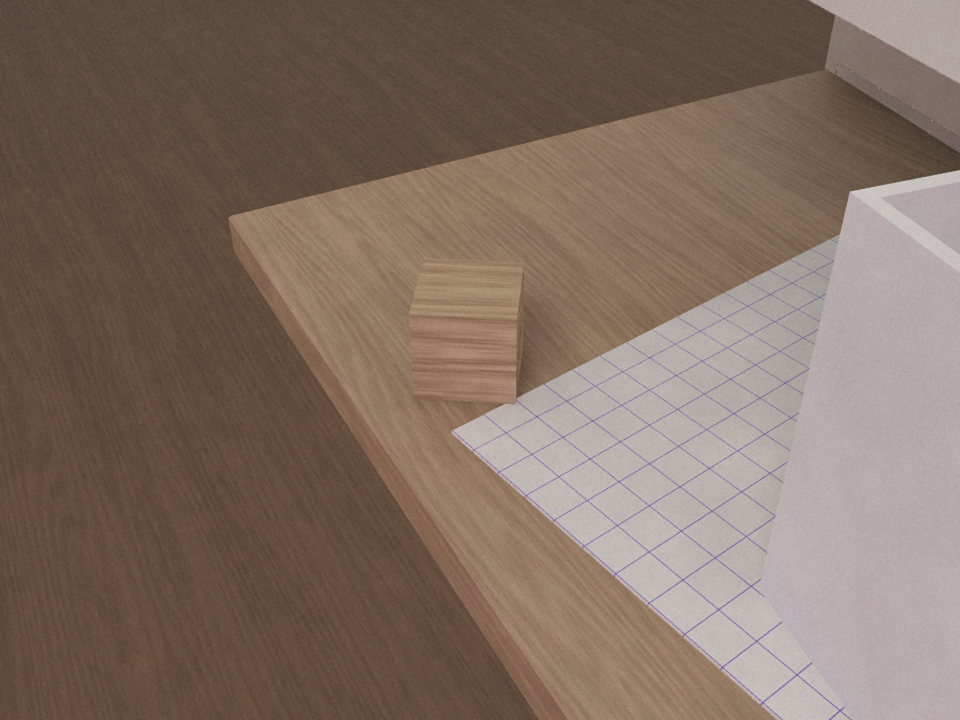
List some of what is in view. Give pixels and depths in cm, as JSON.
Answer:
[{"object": "cube", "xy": [467, 330], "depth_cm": 45.9}]

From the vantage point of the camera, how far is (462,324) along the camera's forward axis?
45.7 cm

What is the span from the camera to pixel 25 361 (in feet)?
5.348

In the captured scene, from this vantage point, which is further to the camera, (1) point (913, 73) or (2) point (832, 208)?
(1) point (913, 73)

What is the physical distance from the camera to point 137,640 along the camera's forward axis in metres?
1.195

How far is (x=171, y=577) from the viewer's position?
1270 millimetres

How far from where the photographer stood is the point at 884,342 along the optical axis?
0.948 ft

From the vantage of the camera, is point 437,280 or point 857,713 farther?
point 437,280

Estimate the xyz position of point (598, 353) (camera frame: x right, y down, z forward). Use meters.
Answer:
(0.060, -0.003, 0.516)

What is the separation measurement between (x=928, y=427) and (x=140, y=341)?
154.7 centimetres

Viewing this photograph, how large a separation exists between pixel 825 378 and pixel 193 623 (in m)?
1.045

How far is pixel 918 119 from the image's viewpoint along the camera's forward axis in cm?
71.9

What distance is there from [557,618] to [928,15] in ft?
0.853

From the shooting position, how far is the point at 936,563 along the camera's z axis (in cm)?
28.8

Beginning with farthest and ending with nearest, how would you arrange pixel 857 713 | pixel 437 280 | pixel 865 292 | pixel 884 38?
pixel 437 280 > pixel 884 38 > pixel 857 713 > pixel 865 292

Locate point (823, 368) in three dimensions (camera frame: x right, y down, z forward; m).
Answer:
(0.108, 0.003, 0.320)

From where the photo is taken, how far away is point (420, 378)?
1.570ft
